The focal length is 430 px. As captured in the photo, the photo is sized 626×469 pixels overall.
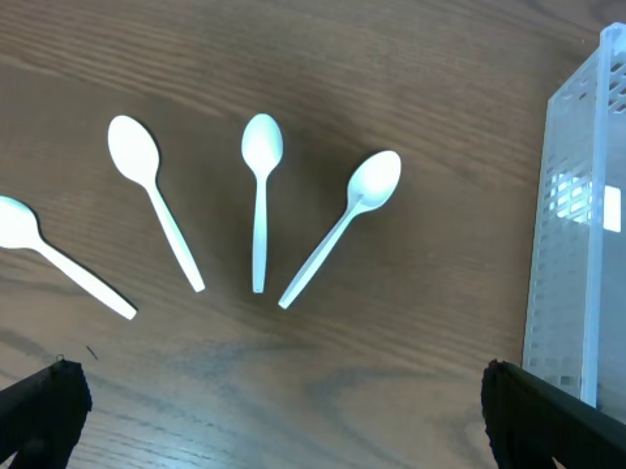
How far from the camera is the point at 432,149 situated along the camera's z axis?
410 millimetres

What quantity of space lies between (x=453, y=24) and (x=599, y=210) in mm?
258

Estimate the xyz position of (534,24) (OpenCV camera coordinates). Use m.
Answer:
(0.238, -0.228, 0.474)

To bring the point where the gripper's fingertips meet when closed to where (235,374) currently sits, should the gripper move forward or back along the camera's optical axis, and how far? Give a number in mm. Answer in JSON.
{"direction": "forward", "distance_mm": 232}

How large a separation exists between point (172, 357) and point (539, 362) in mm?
287

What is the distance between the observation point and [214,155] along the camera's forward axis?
1.234 ft

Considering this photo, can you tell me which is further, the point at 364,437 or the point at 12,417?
the point at 364,437

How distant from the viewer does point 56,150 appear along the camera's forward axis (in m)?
0.356

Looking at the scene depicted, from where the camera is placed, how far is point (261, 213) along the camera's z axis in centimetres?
36.5

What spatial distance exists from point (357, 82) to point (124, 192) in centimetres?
24.4

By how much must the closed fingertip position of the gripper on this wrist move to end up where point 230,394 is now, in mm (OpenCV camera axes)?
(-56, 89, 227)

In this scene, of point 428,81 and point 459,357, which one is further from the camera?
point 428,81

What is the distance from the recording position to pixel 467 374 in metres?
0.354

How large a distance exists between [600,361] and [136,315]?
38.7cm

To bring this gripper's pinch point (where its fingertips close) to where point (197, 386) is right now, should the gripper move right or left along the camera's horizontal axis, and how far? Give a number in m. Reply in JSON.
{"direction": "left", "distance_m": 0.081}

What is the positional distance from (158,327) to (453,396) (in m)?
0.242

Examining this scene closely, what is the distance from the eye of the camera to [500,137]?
1.394 feet

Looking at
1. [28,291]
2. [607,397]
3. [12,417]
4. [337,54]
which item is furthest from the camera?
[337,54]

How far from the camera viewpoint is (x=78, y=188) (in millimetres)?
350

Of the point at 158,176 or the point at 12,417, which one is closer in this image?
the point at 12,417

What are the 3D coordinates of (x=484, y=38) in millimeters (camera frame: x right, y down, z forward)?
(180, -207, 459)

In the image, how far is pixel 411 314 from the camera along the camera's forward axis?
1.185 ft

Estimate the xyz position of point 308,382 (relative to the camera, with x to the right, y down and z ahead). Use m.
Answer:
(-0.004, 0.116, 0.334)

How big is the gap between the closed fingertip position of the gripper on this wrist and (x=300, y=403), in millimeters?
253

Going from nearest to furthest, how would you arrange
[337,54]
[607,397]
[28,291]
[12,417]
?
[12,417]
[28,291]
[607,397]
[337,54]

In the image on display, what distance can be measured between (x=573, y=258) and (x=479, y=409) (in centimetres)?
13.8

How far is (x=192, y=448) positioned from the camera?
308 mm
